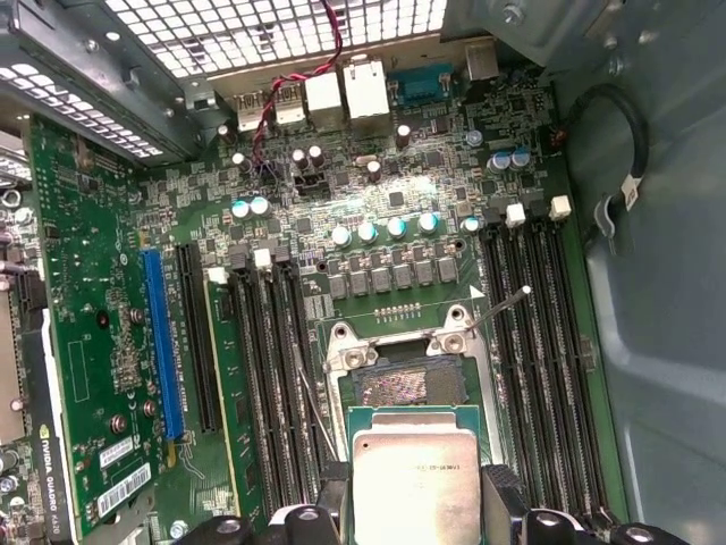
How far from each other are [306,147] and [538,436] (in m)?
0.174

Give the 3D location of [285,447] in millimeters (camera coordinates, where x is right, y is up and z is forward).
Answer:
(-36, -79, 210)

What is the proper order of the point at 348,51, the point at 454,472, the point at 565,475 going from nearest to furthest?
the point at 454,472 < the point at 348,51 < the point at 565,475

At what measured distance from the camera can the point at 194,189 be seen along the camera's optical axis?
220 mm

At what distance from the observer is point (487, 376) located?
0.210m

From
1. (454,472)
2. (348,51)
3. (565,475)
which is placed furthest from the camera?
(565,475)

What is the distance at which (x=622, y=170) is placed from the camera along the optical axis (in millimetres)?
172

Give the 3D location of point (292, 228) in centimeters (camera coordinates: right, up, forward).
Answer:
(-3.3, 2.4, 21.7)

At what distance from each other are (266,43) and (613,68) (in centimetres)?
13.0

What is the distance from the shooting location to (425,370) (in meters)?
0.209

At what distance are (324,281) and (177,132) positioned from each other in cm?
9.5

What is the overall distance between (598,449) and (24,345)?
9.29 inches

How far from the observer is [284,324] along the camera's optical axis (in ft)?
0.696

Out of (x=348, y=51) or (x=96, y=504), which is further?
(x=348, y=51)

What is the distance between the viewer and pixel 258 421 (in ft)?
0.689

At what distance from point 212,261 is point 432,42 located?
5.50 inches

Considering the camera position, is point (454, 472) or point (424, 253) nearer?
point (454, 472)

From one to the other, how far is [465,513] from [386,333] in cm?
8.9

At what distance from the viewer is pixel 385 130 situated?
209 mm

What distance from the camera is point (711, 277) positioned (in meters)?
0.138

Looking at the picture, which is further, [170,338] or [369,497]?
[170,338]

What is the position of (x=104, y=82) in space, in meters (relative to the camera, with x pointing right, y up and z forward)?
(-0.087, 0.067, 0.151)

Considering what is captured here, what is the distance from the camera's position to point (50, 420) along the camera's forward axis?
149 millimetres
